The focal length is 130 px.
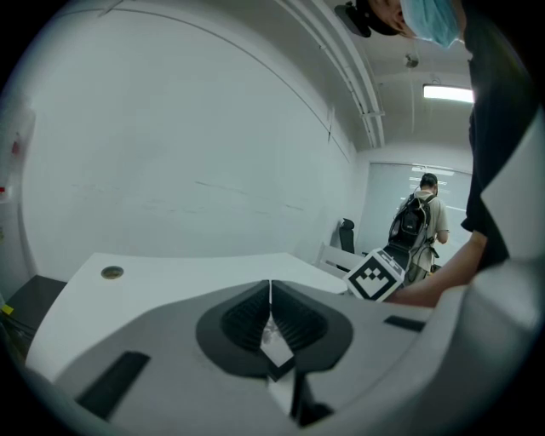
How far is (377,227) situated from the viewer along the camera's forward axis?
192.0cm

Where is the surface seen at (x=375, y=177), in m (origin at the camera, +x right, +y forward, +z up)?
(1.958, 2.015, 0.778)

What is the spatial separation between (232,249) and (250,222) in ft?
0.711

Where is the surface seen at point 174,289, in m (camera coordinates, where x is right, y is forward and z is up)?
(-0.247, 0.255, -0.180)

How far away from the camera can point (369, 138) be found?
1.831m

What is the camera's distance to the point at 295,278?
475 millimetres

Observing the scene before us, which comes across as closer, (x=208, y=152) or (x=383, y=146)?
(x=208, y=152)

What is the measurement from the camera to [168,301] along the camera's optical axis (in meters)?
0.209

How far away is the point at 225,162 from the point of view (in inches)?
26.95

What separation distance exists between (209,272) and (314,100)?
5.995ft

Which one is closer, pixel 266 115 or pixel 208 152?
pixel 208 152

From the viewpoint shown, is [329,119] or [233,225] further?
[329,119]

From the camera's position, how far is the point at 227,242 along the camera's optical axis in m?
0.782

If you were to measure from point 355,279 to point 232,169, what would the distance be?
2.527 ft

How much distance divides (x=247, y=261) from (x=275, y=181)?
636 mm

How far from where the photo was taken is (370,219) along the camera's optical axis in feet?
6.606

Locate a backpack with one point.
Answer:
(416, 222)

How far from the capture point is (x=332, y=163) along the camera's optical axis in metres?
1.533
